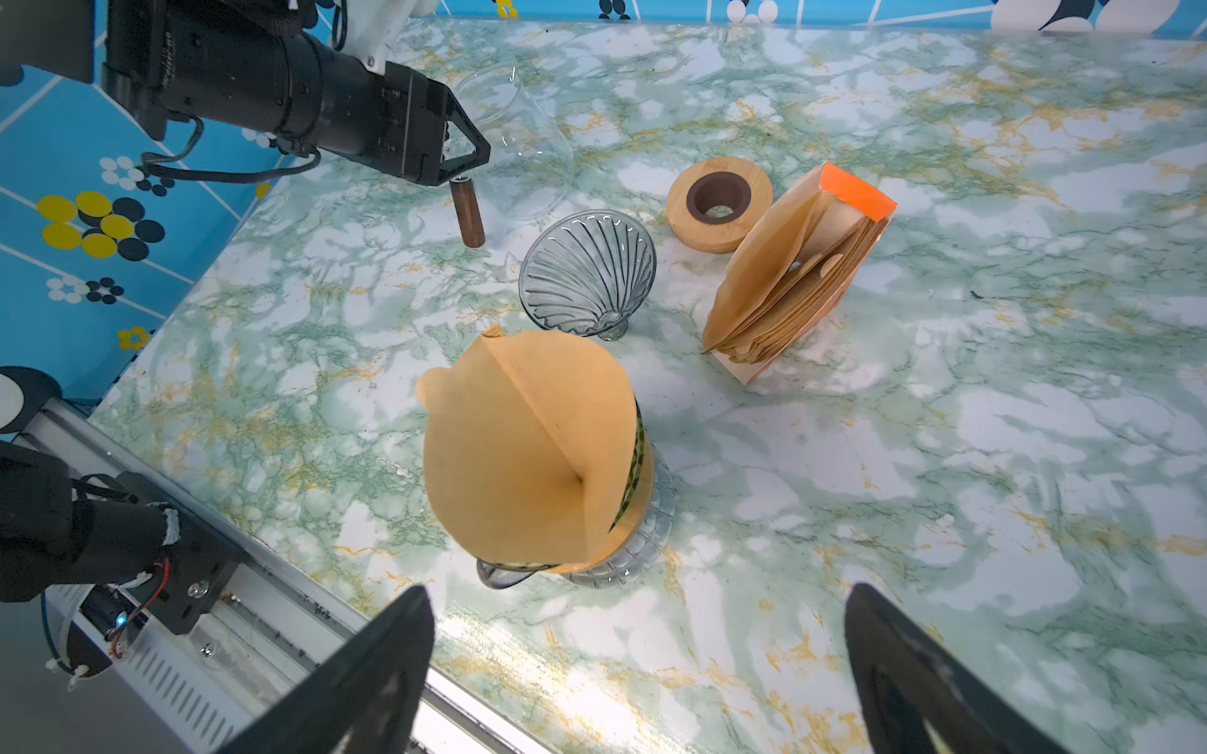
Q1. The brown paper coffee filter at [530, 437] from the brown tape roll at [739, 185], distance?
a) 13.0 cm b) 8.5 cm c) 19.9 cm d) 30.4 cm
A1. d)

